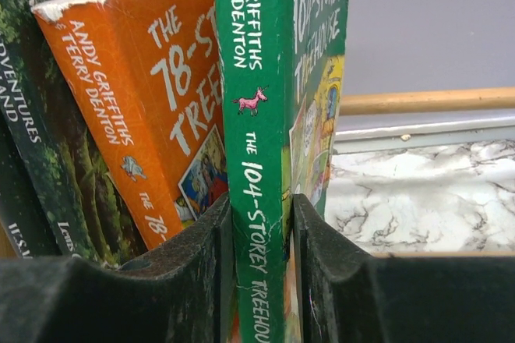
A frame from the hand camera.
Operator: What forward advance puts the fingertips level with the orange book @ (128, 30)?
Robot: 0.009 metres
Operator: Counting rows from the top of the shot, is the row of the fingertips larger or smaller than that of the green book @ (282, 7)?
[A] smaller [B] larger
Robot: B
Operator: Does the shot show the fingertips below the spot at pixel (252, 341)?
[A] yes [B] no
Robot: B
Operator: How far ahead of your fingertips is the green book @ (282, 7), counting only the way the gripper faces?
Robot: 0.011 metres
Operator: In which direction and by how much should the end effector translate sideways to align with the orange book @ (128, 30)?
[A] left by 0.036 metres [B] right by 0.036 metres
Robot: A
